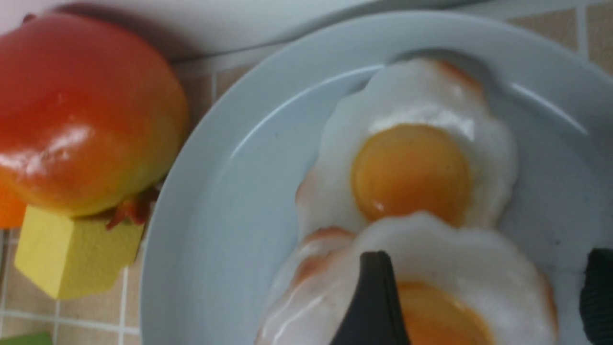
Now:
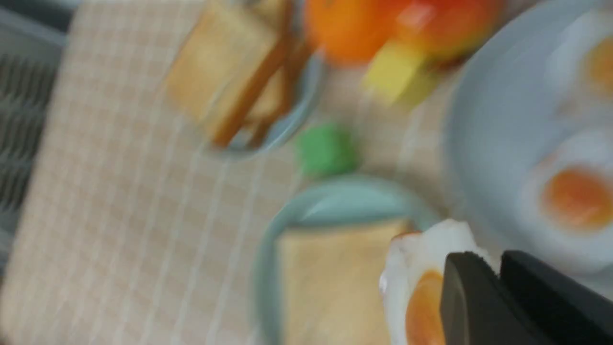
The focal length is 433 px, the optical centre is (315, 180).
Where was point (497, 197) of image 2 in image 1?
out of view
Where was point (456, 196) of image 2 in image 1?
out of view
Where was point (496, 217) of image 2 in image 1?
out of view
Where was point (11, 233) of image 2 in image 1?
out of view
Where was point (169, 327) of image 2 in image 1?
out of view
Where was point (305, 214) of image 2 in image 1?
out of view
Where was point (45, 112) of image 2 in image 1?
out of view
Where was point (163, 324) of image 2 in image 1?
out of view
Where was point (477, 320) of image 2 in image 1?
on the gripper
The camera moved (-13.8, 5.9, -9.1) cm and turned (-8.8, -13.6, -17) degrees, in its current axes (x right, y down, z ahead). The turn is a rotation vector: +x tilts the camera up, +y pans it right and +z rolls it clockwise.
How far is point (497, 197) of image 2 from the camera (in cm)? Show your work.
Same point in image 1: out of view, so can't triangulate
Depth by eye ≈ 28.2 cm
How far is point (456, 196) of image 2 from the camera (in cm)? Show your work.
Same point in image 1: out of view, so can't triangulate
Depth by eye ≈ 30.0 cm
